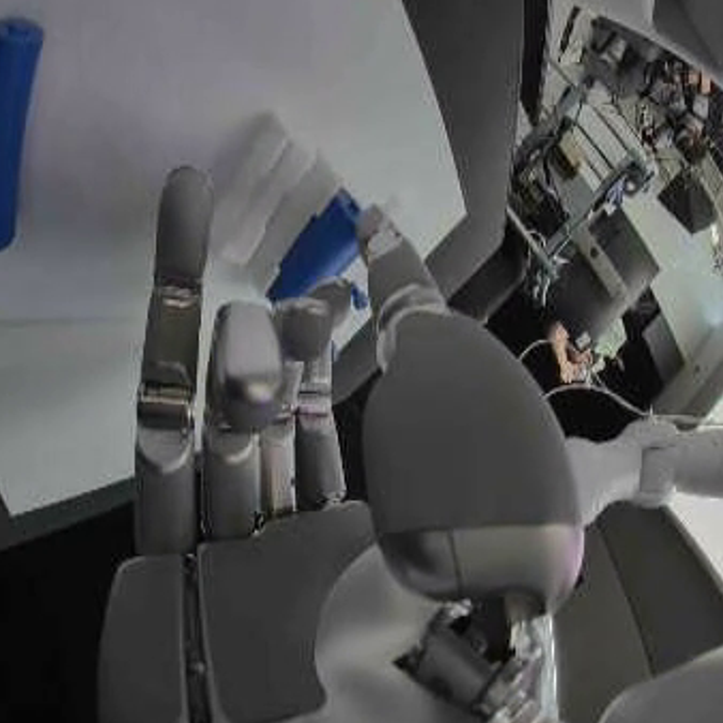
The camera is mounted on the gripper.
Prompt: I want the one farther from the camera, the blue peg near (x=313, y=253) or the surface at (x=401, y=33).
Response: the blue peg near (x=313, y=253)

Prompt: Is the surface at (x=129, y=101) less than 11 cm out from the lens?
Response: yes

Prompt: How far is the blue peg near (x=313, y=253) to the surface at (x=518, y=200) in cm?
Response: 138.3 cm

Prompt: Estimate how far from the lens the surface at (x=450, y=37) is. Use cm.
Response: 11.0 cm

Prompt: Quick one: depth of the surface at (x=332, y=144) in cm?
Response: 12.2 cm

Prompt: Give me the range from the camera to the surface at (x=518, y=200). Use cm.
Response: 115.7 cm

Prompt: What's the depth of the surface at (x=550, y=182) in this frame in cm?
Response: 110.2 cm

